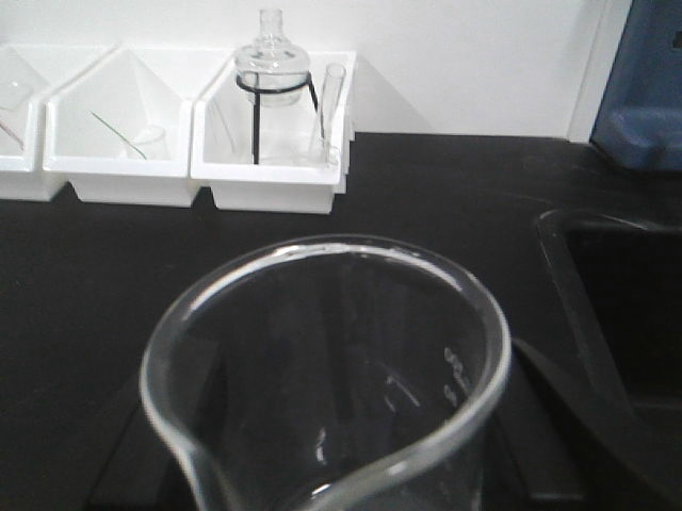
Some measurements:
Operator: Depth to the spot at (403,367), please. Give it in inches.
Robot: Depth: 4.8 in.
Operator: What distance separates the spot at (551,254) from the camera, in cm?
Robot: Its depth is about 52.2 cm.
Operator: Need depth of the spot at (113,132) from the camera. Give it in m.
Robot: It's roughly 0.650 m from the lens.
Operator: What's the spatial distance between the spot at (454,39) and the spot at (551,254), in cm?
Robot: Looks like 30.9 cm.
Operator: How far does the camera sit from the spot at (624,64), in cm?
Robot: Looks like 64.0 cm.
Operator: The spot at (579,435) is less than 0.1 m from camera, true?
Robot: Yep.
